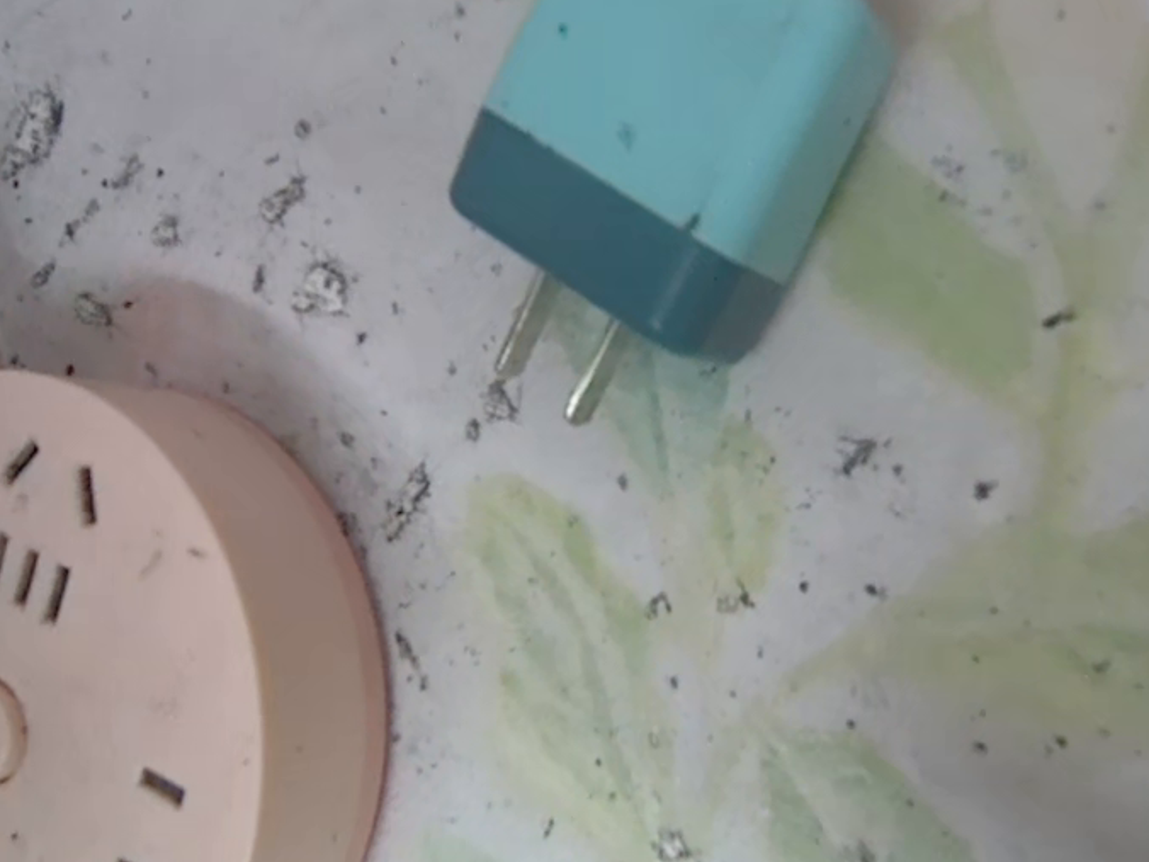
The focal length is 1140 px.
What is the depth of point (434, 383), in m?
0.177
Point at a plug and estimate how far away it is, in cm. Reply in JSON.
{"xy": [697, 72], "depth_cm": 13.5}
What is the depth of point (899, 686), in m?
0.152
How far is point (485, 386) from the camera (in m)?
0.174
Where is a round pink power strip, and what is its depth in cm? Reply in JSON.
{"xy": [73, 660], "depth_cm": 16.2}
